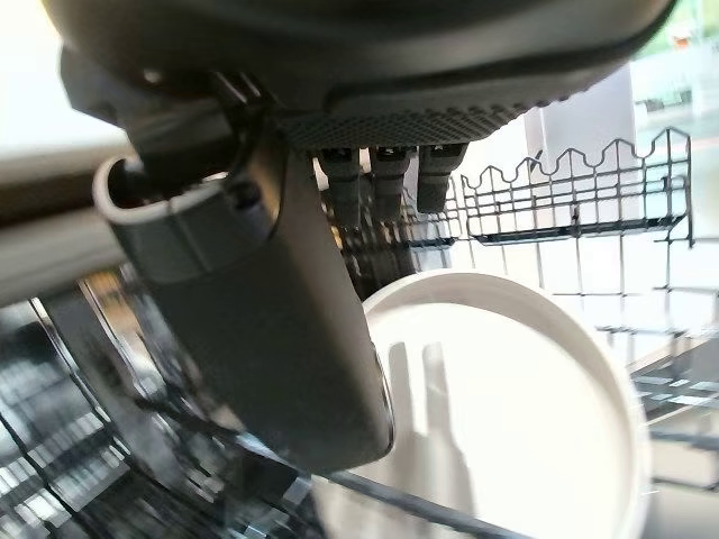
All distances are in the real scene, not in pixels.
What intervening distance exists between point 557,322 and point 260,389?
186 mm

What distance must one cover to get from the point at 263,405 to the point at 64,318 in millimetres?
159

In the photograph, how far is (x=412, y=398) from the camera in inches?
7.93

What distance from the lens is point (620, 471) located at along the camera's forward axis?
6.28 inches

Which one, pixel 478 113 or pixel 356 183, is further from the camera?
pixel 356 183

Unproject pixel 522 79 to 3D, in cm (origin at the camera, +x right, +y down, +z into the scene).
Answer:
(2.4, -3.0, 5.1)

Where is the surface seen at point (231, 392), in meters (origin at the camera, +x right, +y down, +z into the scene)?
(-0.028, 0.025, 0.074)

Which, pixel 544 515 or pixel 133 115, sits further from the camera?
pixel 544 515

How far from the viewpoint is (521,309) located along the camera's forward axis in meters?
0.21

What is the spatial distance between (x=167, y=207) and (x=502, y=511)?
0.635 feet

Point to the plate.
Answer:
(507,392)

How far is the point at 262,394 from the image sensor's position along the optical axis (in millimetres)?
77

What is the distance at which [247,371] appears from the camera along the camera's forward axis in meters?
0.07

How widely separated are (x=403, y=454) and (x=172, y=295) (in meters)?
0.17

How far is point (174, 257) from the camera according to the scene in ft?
0.17

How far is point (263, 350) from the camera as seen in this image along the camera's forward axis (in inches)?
2.60

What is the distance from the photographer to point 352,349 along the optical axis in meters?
0.08

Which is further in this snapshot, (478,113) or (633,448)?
(633,448)
